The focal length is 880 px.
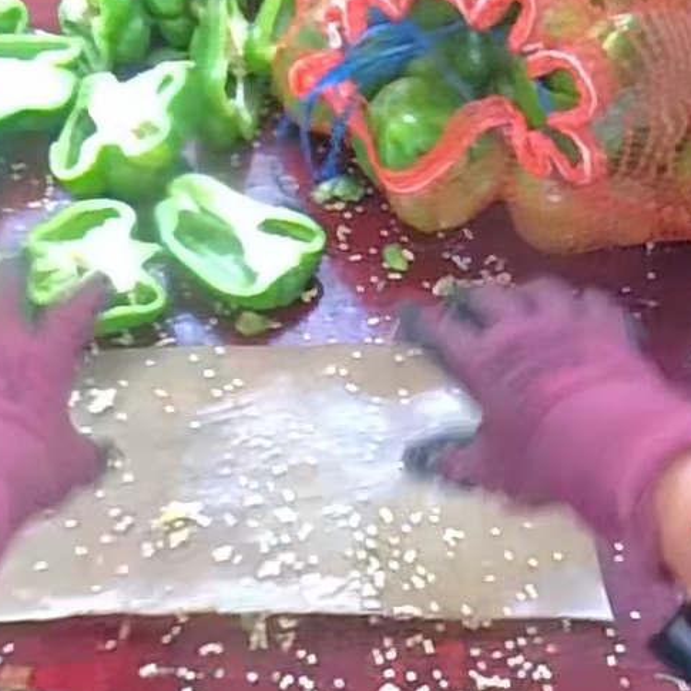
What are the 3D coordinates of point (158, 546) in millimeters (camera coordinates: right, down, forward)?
(-104, 112, 486)

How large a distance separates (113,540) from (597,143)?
351 mm

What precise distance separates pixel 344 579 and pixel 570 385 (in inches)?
7.36

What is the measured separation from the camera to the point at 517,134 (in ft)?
1.722

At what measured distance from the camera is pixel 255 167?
67.7 centimetres

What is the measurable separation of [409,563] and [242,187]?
0.325 m

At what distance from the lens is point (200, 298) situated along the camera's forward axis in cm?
59.9

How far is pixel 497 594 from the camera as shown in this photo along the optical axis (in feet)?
1.558

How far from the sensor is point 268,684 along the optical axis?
0.451m

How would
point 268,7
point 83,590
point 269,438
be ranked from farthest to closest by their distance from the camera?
point 268,7 → point 269,438 → point 83,590

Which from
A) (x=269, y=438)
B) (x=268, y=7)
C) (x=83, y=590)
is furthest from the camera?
(x=268, y=7)

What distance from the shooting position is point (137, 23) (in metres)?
0.699

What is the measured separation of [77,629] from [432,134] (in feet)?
1.198

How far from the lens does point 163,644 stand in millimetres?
460

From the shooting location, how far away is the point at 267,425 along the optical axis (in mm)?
535

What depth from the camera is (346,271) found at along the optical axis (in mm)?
612

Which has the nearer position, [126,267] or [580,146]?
[580,146]

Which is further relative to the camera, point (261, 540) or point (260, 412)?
point (260, 412)

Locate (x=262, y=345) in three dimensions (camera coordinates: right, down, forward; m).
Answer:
(-0.055, 0.000, 0.581)

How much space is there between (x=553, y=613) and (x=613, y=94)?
0.286m

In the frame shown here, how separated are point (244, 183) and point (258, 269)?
12.3 cm

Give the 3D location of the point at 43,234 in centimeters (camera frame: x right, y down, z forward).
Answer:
(-18.5, -6.8, 53.8)
